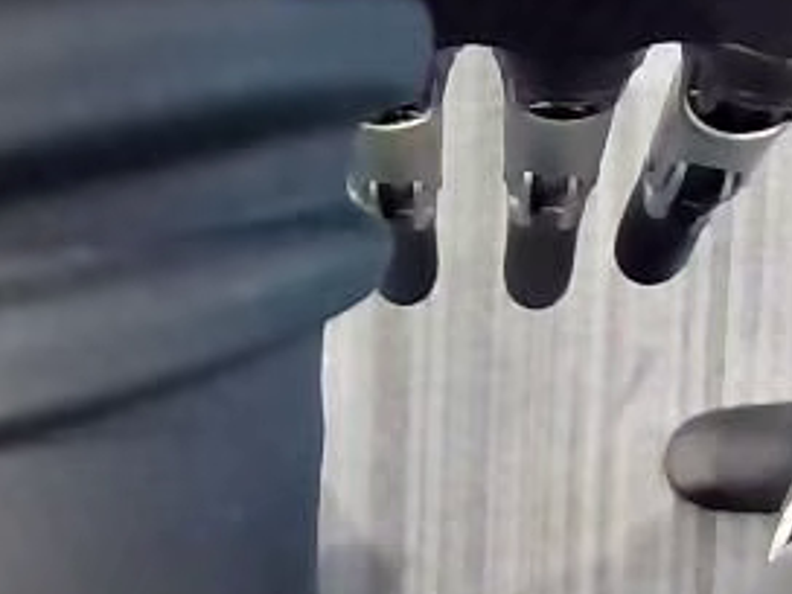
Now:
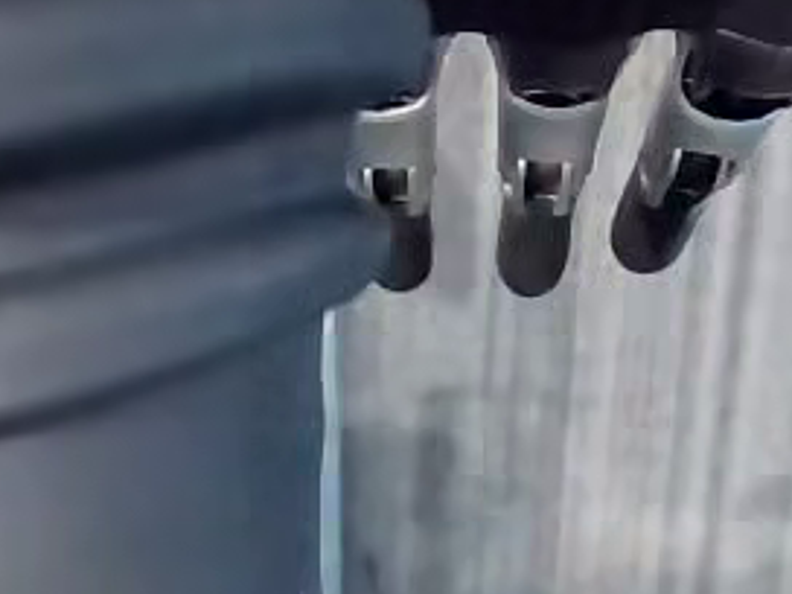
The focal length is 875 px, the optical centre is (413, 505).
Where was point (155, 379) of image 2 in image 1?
on the gripper
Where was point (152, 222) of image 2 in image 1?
on the gripper
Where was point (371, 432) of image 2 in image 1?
out of view
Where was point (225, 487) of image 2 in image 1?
on the gripper
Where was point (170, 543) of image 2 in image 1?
on the gripper
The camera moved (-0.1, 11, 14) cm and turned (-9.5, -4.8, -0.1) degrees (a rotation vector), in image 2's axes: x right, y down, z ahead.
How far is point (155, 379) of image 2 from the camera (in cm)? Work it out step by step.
In image 1: it moves with the camera, so can't triangulate
Depth ≈ 4.3 cm
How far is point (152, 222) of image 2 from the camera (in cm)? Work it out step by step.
In image 1: it moves with the camera, so can't triangulate
Depth ≈ 4.2 cm
